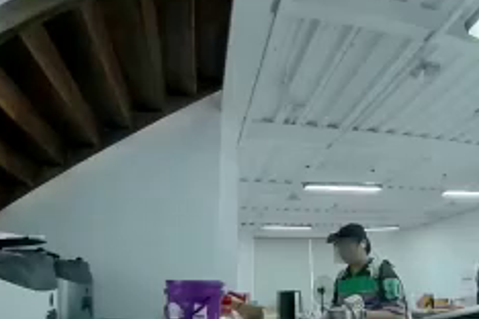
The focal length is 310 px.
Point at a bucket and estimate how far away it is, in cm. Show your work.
Pixel: (191, 309)
Endpoints: (164, 313), (220, 313)
Size in the image = 220 - 164 = 56 px
Actual size ≈ 14.6 cm
Depth = focal length × actual size / size in the image = 310 × 14.6 / 56 = 80.8 cm
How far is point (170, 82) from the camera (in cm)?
217.7
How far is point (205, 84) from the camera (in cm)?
236.5
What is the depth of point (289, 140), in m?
3.370
